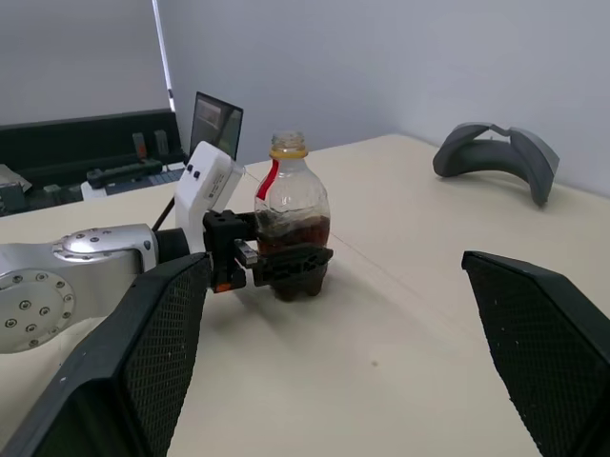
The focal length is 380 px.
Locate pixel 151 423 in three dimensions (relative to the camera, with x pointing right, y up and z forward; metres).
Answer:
(-0.025, -0.034, 0.064)

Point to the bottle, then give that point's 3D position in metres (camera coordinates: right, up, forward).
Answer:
(291,224), at (-0.005, 0.004, 0.297)

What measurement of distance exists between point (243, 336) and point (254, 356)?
0.90 inches

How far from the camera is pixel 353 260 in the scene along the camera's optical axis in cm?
40.4

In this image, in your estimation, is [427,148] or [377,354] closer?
[377,354]

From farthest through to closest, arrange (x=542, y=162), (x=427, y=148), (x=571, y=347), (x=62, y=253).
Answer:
(x=427, y=148) → (x=542, y=162) → (x=62, y=253) → (x=571, y=347)

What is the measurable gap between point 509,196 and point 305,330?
39.2 cm

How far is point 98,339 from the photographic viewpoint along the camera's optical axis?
0.062m

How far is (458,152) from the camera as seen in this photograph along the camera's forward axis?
551mm

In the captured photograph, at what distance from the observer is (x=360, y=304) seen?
34.5 centimetres

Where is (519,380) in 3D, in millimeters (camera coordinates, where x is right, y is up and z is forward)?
(47, -32, 77)

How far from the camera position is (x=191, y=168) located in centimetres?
28.2

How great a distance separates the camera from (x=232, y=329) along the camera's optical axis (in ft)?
1.038

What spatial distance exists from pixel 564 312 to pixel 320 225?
0.818 ft

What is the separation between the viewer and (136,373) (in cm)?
6.0

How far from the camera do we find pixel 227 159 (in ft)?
0.875

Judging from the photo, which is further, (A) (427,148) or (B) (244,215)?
(A) (427,148)

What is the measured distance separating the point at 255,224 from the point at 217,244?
3.8 cm
